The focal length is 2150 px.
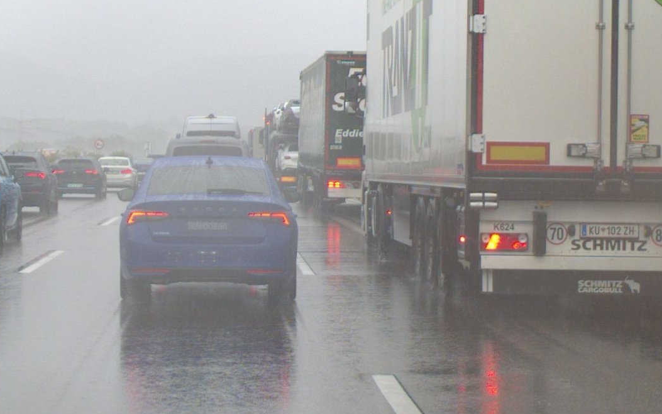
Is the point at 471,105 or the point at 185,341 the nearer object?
the point at 471,105

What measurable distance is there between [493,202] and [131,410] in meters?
4.00

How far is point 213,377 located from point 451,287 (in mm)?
2643

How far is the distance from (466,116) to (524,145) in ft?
1.83

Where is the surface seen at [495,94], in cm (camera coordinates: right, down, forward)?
(143, -96, 1874)

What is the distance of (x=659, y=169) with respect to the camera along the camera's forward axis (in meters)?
19.0

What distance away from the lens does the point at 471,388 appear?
18.9 metres

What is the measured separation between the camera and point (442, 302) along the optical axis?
1900 centimetres

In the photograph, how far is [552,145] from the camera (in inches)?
747

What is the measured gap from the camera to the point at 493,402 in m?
18.9

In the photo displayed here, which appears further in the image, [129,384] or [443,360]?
[129,384]

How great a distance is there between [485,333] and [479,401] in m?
0.64

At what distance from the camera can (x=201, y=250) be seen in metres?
20.2

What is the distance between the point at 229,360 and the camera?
2026 centimetres

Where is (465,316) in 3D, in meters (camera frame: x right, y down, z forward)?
(1.19, 0.96, 19.15)

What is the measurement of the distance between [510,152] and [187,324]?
142 inches

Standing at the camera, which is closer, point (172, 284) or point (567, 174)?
point (567, 174)

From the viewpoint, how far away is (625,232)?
19085 millimetres

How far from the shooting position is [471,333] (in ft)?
62.2

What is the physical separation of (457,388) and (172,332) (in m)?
2.99

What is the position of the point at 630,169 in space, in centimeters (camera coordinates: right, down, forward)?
(262, -32, 1898)
